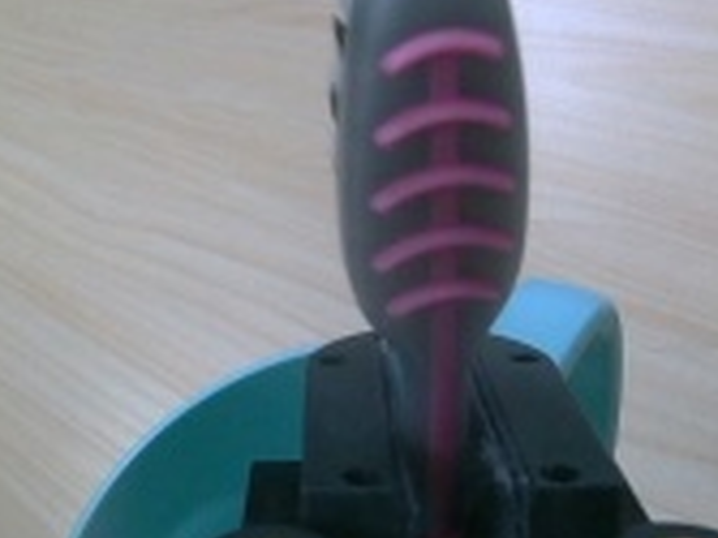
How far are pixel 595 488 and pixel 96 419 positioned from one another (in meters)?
0.237

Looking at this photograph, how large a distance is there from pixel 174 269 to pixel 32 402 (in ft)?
0.217

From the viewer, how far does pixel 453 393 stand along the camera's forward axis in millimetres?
87

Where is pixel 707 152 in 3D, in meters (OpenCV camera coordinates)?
(0.107, -0.035, 0.294)

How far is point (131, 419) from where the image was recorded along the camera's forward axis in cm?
28.5

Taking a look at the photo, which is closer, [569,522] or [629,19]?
[569,522]

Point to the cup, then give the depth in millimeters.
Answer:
[139, 531], 149 millimeters

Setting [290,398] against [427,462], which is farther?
[290,398]

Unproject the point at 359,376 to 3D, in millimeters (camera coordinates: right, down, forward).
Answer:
(0, 11, 97)

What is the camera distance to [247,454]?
0.159 meters

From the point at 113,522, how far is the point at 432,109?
97mm

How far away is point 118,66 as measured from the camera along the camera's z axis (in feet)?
1.405

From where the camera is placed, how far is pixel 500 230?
8.1 centimetres

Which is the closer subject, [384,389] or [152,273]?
[384,389]

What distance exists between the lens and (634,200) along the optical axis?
0.948 ft

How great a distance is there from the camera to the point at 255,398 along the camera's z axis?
0.154 meters

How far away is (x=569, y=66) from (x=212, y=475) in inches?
9.17

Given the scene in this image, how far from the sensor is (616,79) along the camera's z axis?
328 mm
